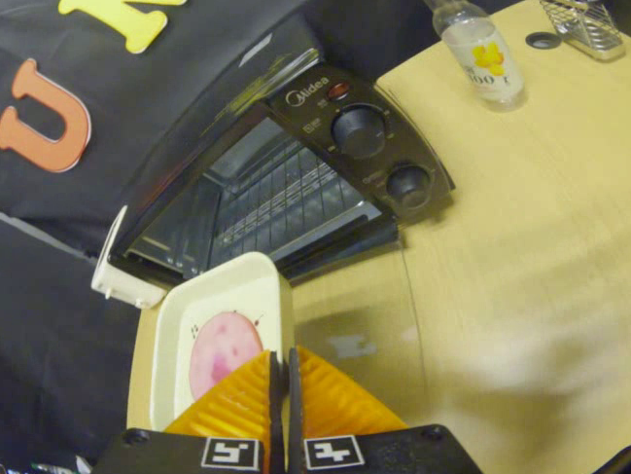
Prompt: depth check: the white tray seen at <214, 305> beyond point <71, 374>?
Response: No.

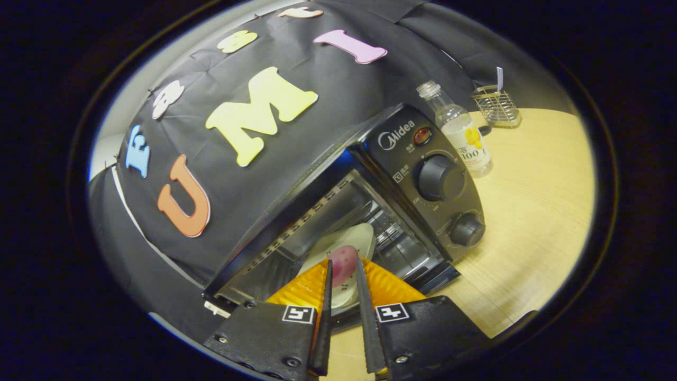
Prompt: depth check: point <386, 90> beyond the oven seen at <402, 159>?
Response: Yes.

